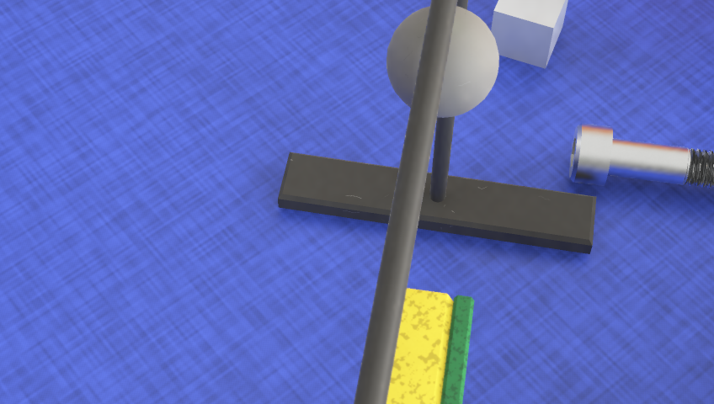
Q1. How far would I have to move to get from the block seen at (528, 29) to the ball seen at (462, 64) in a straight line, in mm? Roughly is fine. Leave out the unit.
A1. 266

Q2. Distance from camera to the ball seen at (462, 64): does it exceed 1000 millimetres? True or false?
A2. False

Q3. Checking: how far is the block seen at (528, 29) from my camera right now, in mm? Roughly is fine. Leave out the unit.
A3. 681

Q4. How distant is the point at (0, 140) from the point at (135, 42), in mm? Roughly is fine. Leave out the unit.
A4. 95

